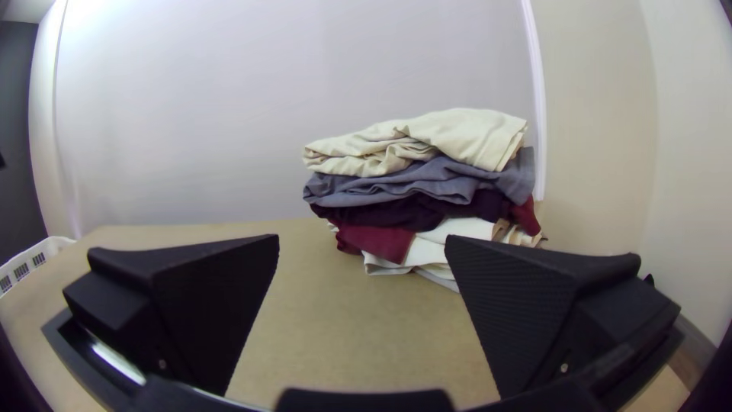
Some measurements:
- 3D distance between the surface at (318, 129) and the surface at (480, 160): 435 millimetres
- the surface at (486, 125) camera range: 269 millimetres
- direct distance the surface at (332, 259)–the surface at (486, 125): 285 millimetres
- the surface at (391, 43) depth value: 566 millimetres
